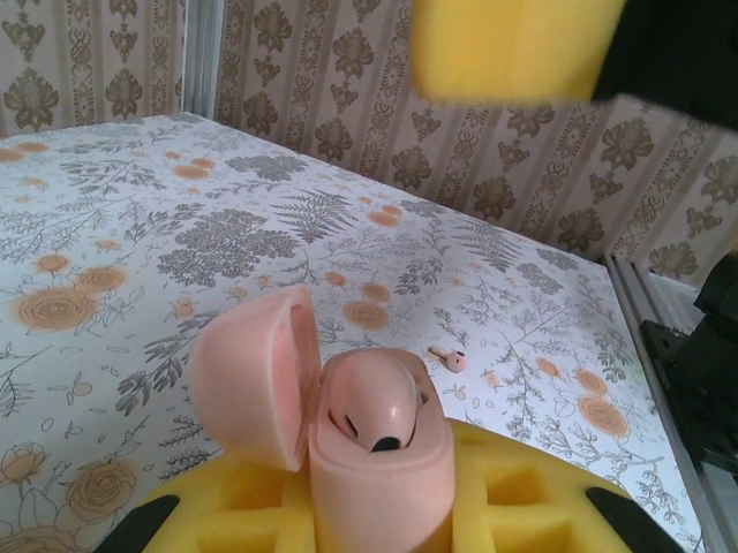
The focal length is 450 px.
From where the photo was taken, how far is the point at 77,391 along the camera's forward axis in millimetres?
244

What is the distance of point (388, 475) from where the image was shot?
0.05 meters

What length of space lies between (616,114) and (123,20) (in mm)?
689

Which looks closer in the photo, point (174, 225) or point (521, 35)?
point (521, 35)

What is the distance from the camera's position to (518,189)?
2.266 feet

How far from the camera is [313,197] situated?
571 millimetres

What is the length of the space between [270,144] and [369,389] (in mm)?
703

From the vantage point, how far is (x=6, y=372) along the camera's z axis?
0.24m

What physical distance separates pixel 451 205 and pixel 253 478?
700 millimetres

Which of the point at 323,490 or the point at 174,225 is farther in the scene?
the point at 174,225

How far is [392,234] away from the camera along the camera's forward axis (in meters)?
0.54

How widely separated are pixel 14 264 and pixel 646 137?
28.25 inches

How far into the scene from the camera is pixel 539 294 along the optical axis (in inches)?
19.87

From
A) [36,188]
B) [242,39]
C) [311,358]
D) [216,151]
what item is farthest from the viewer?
[242,39]

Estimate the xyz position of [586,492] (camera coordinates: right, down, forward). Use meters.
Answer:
(0.029, 0.029, 0.061)

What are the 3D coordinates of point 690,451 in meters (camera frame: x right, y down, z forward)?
(0.242, 0.133, 0.339)

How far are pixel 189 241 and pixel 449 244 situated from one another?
302 millimetres

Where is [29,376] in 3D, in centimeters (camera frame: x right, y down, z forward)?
(-18.9, 5.4, 24.4)

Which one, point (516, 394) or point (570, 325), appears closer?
point (516, 394)

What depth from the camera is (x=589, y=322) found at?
1.573 ft

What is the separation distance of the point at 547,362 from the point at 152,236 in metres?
0.36

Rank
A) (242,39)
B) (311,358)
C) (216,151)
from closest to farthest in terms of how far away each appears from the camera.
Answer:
(311,358) < (216,151) < (242,39)

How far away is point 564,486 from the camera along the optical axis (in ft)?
0.20
